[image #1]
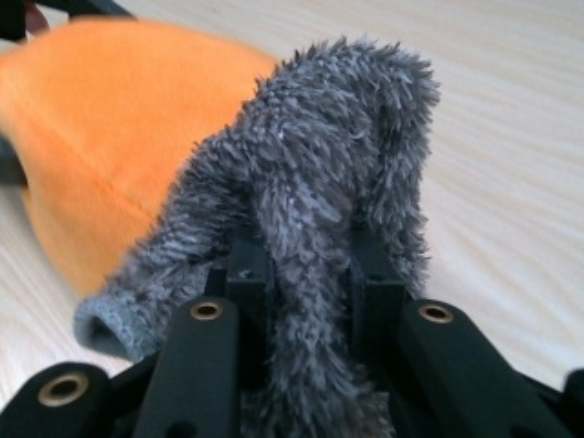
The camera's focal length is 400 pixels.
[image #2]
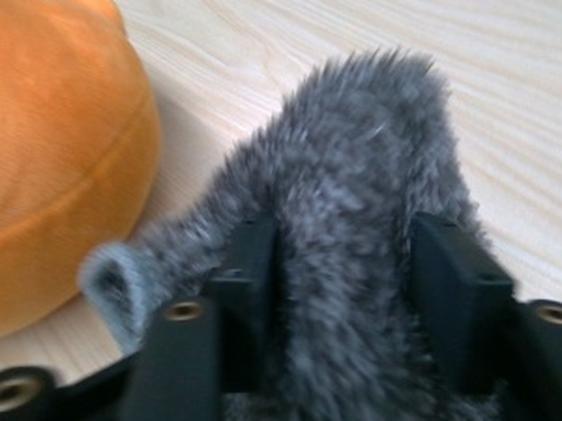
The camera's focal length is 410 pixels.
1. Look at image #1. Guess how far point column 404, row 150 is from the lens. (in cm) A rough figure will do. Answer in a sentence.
The range from the camera to point column 404, row 150 is 9 centimetres.
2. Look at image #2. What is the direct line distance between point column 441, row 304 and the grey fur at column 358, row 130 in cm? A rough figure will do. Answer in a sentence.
The grey fur at column 358, row 130 lies at a distance from point column 441, row 304 of about 4 centimetres.
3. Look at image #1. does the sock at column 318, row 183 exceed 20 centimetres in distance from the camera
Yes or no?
No
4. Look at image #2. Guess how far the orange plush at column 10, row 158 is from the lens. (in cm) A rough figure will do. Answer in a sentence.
Relative to the camera, the orange plush at column 10, row 158 sits at a depth of 12 centimetres.
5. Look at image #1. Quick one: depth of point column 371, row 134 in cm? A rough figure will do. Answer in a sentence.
Looking through the camera, point column 371, row 134 is about 9 centimetres away.
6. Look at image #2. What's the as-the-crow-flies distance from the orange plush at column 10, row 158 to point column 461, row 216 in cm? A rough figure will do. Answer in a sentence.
A straight line from the orange plush at column 10, row 158 to point column 461, row 216 would be 13 centimetres long.
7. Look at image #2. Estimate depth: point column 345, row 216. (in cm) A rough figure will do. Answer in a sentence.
Point column 345, row 216 has a depth from the camera of 9 centimetres.
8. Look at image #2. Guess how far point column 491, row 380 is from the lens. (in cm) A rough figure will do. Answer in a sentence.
Point column 491, row 380 has a depth from the camera of 7 centimetres.
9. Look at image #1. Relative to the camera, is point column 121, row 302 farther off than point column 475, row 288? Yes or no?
No
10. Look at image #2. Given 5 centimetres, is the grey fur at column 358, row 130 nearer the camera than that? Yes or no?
No
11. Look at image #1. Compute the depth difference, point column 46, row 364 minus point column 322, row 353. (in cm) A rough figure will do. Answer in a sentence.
Seen from the camera, point column 46, row 364 lies further off than point column 322, row 353 by about 9 centimetres.
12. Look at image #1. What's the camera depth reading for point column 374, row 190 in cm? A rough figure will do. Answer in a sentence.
Relative to the camera, point column 374, row 190 sits at a depth of 9 centimetres.
